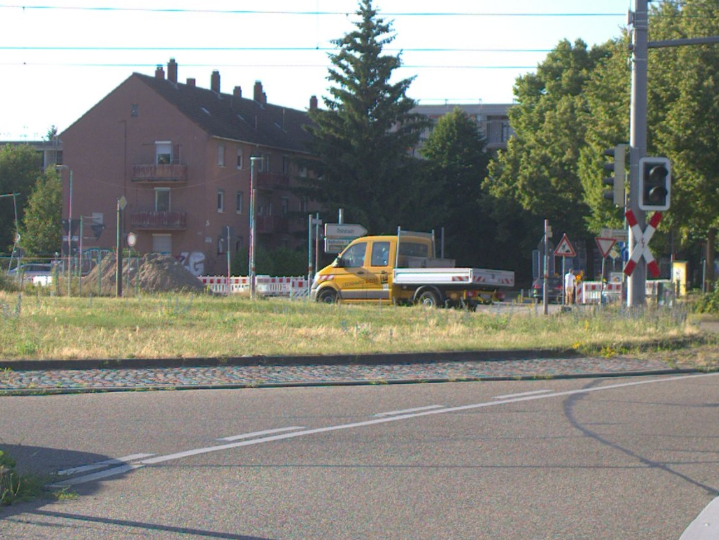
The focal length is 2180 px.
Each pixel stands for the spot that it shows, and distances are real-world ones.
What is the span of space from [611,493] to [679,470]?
1.70m

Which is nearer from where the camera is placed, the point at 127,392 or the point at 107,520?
the point at 107,520

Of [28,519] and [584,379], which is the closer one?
[28,519]

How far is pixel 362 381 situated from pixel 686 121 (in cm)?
4904

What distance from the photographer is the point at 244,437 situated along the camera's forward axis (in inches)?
658

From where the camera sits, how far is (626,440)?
58.4 ft

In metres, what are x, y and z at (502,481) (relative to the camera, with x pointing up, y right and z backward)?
(-1.40, 0.95, -14.56)

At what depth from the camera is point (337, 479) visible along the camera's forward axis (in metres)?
14.2

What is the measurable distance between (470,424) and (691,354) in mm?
12742

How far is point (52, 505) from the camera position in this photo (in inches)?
483

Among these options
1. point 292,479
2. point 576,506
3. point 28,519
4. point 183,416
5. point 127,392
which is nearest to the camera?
point 28,519

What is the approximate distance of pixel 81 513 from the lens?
12.0 m

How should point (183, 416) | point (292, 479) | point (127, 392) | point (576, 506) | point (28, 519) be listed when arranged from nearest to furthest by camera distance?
point (28, 519), point (576, 506), point (292, 479), point (183, 416), point (127, 392)

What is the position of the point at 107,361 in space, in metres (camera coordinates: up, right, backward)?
(-0.97, -2.69, -23.19)

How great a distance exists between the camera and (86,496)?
12.6 meters

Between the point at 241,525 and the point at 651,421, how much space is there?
8.75 meters

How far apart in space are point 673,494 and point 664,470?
1447 mm

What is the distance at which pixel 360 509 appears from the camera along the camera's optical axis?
12.7 meters

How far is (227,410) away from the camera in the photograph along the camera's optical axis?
19.3 metres

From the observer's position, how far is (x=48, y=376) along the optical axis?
72.0 feet

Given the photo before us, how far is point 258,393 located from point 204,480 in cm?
756

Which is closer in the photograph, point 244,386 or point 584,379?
point 244,386

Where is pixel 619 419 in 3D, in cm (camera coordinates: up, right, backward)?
(-134, 235, -1984)
